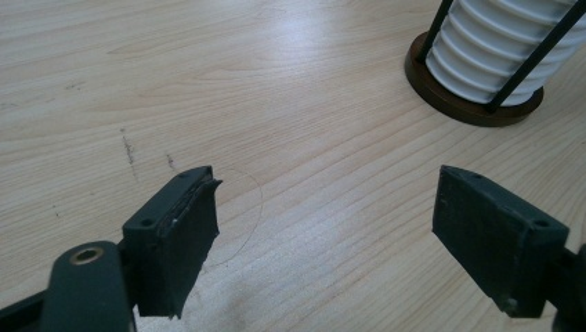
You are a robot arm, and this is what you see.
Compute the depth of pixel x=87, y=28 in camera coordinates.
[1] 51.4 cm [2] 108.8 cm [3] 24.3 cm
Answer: 3
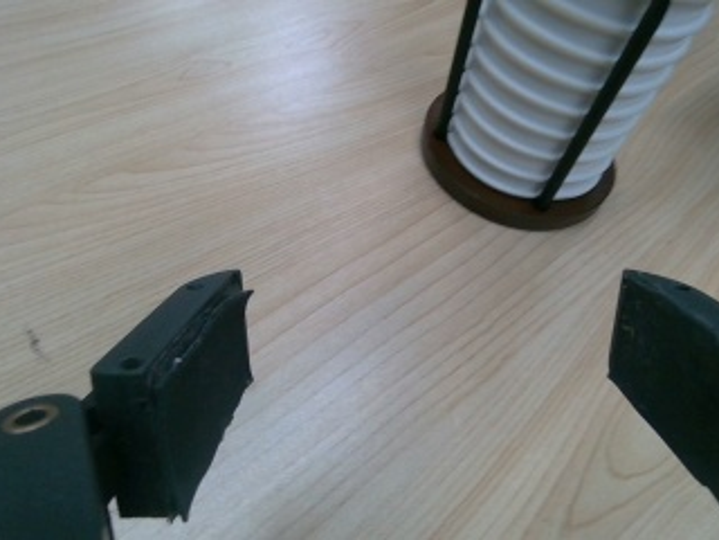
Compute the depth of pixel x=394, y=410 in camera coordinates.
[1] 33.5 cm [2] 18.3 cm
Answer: 2
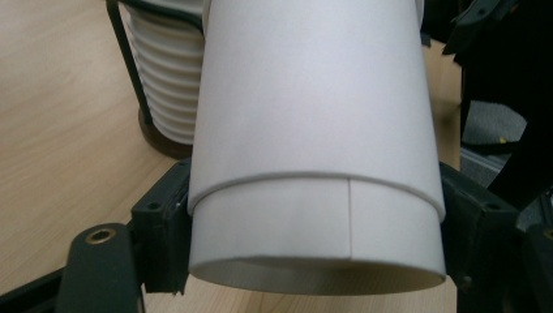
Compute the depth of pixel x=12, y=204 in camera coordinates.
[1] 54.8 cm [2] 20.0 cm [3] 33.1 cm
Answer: 2
